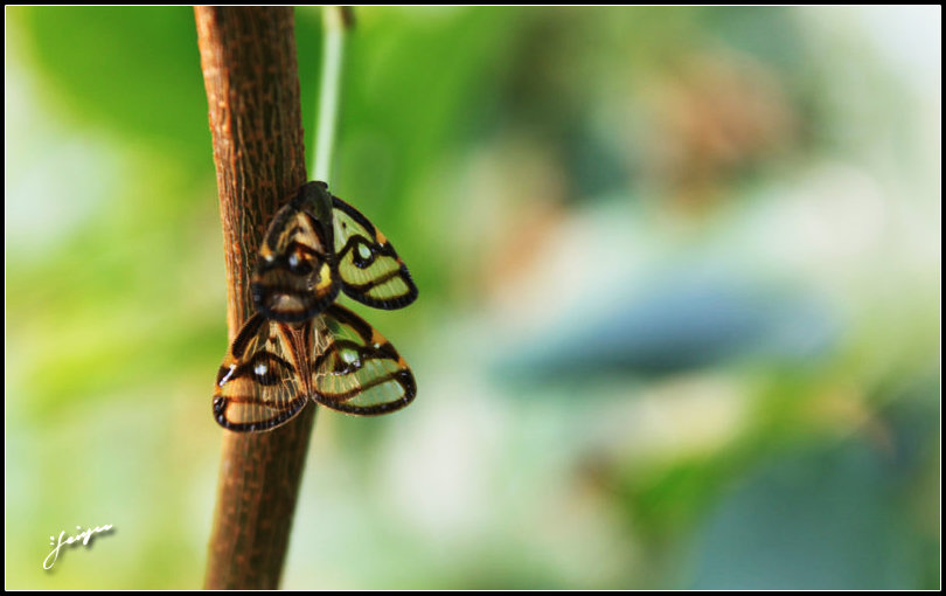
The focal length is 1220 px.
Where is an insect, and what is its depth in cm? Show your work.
Pixel: (307, 372)
Opposite edges: (216, 381), (405, 362)
Apparent size = sqrt((405 - 216)**2 + (381 - 362)**2) = 190 px
Real size ~ 1.5 cm
Depth = focal length * real size / apparent size = 1220 * 1.5 / 190 = 9.6 cm
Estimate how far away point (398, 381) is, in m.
0.098
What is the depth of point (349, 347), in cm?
9.8
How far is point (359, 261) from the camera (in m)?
0.096
